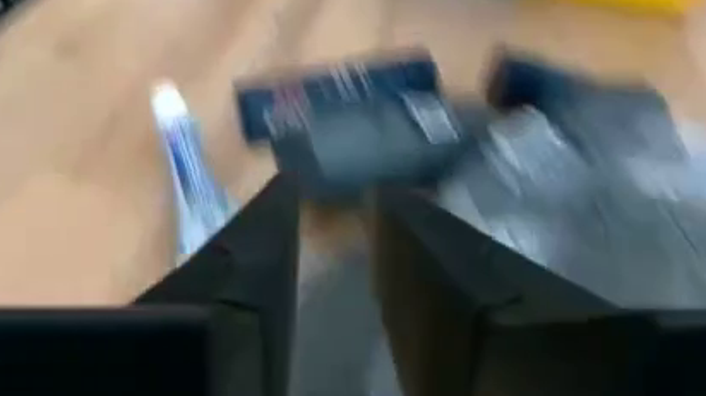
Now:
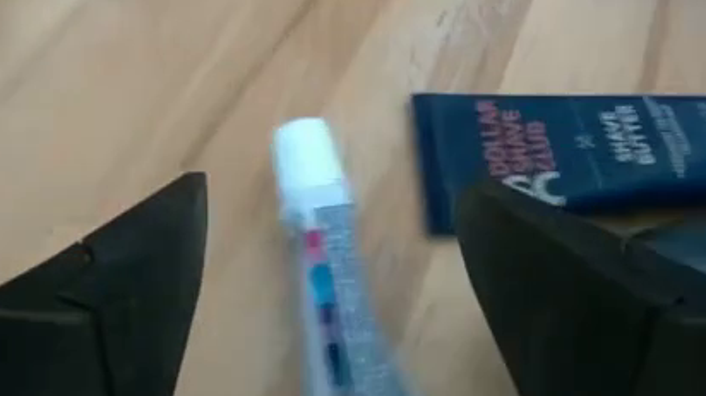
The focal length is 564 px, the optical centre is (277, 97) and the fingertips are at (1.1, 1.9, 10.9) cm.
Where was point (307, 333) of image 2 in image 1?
[175, 188]
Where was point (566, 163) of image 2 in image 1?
[314, 101]
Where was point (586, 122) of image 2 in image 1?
[328, 88]
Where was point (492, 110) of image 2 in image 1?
[279, 88]
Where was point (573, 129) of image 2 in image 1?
[320, 89]
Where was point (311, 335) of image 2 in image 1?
[176, 186]
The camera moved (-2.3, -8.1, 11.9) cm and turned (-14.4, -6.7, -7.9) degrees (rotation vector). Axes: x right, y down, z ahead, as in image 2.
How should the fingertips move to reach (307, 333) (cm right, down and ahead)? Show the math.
In image 1: (175, 188)
Lens distortion: small
Without the rotation = (175, 188) rotated by (14.4, 6.7, 7.9) degrees = (241, 35)
Disparity in y = 35 - 333 = -298 px
Pixels from centre = 35 - 97 = -62 px
Depth = (focal length · move down - pixels from centre · move ahead) / disparity = (564 · (-8.1) - (-62) · 11.9) / (-298) = (-4568.4 - (-737.8)) / (-298) = -3830.6 / (-298) = 12.9 cm
Right of the camera = (x - centre x) · depth / focal length = (307 - 277) · 12.9 / 564 = 0.7 cm
Down from the camera = (y - centre y) · depth / focal length = (333 - 97) · 12.9 / 564 = 5.4 cm
Offset = (right, down, depth) - fingertips = (0.7, 5.4, 12.9) - (1.1, 1.9, 10.9) = (-0.4, 3.5, 2.0) cm
Between the fingers? no
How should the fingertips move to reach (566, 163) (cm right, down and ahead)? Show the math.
In image 1: (314, 101)
Lens distortion: small
Without the rotation = (314, 101) rotated by (14.4, 6.7, 7.9) degrees = (392, -34)
Disparity in y = -34 - 163 = -197 px
Pixels from centre = -34 - 97 = -131 px
Depth = (focal length · move down - pixels from centre · move ahead) / disparity = (564 · (-8.1) - (-131) · 11.9) / (-197) = (-4568.4 - (-1558.9)) / (-197) = -3009.5 / (-197) = 15.3 cm
Right of the camera = (x - centre x) · depth / focal length = (566 - 277) · 15.3 / 564 = 7.8 cm
Down from the camera = (y - centre y) · depth / focal length = (163 - 97) · 15.3 / 564 = 1.8 cm
Offset = (right, down, depth) - fingertips = (7.8, 1.8, 15.3) - (1.1, 1.9, 10.9) = (6.7, -0.1, 4.4) cm
Between the fingers? no
